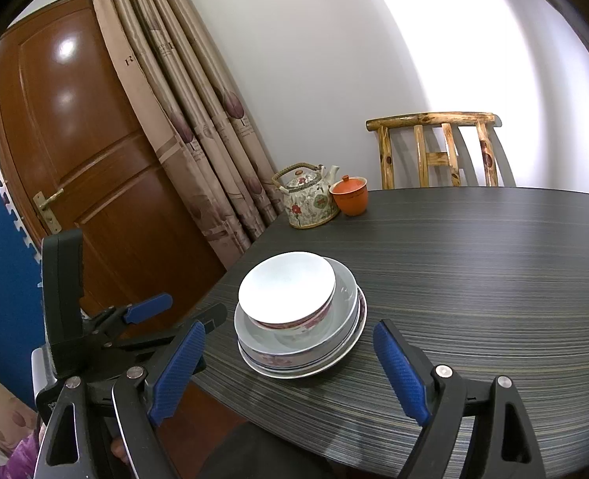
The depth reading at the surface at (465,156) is 0.57 meters.
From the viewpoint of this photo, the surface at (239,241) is 0.96 meters away.
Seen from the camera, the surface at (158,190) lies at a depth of 0.84 meters.
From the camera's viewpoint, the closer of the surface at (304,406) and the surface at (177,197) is the surface at (304,406).
